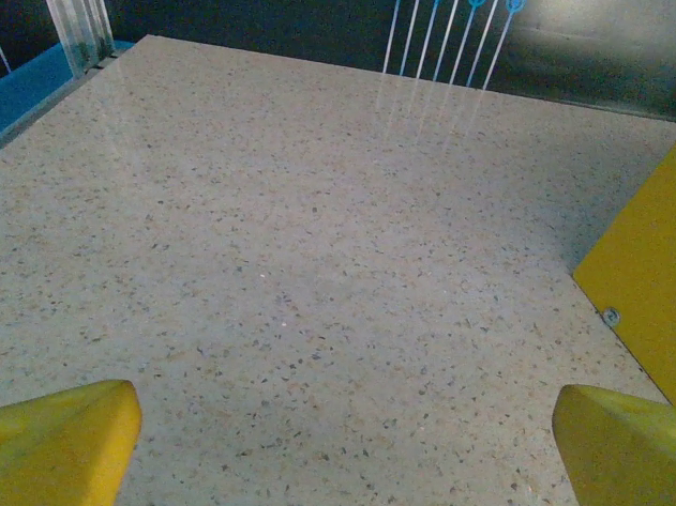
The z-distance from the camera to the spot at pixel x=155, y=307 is 0.21 m.
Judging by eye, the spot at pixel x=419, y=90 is 0.43 m from the camera.
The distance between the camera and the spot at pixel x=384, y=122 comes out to 0.37 m.
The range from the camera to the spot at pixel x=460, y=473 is 0.17 m.
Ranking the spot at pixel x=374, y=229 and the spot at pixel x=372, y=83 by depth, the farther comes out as the spot at pixel x=372, y=83.
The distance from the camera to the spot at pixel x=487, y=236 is 0.28 m.
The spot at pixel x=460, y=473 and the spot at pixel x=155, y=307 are 0.16 m apart.
